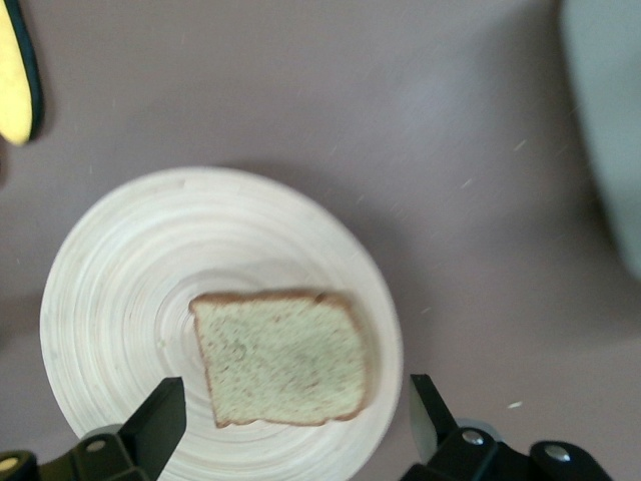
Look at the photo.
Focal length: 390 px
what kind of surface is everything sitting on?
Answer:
It's a plain, smooth grayish surface with a few small light marks on it.
Width of the bread seen at column 281, row 357 greater than 10 in?
Answer:
Nope
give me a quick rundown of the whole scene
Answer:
A slice of bread sits on a round, pale plate with a ringed pattern, between two black gripper fingers at the bottom of the frame. A yellow and dark green object is partly visible at the top left, and a pale blue-green object is cut off at the right edge.
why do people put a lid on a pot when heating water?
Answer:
The lid traps heat and steam, so the water boils faster.
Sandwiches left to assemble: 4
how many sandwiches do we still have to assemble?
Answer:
There are 4 sandwiches left to assemble.
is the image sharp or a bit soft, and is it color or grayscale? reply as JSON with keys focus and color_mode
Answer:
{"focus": "a bit soft", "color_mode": "color"}
